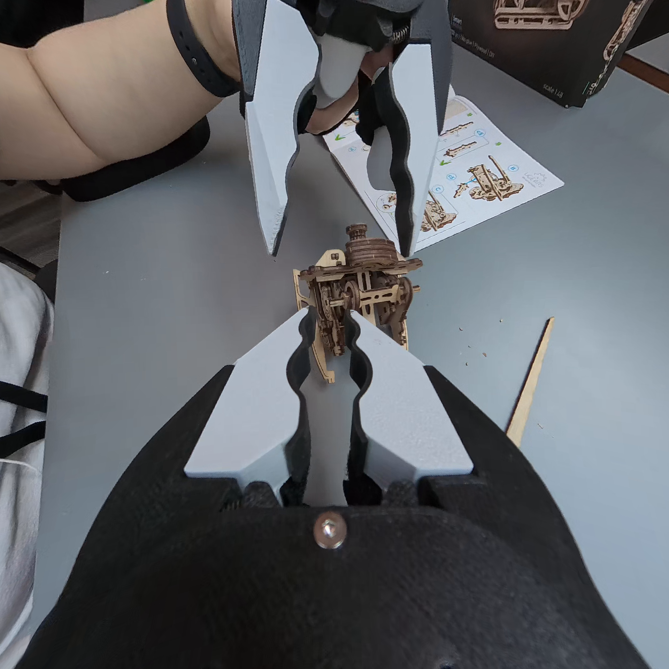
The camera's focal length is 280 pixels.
From the lens, the surface at (18, 397) is about 8 inches away.
The surface at (544, 37) sits 10 inches from the camera.
Comparing the surface at (52, 109) and the surface at (51, 435), the more distant object is the surface at (52, 109).
Measured in 3D, the distance from the surface at (51, 435) to the surface at (330, 22) is 13 inches.
The distance from the camera to the surface at (561, 410) comes out to 6 inches.
The distance from the camera to the surface at (377, 30) comes out to 5 inches.
The depth at the surface at (330, 22) is 5 inches.
The estimated distance from the surface at (18, 397) to the surface at (561, 410) is 14 inches.
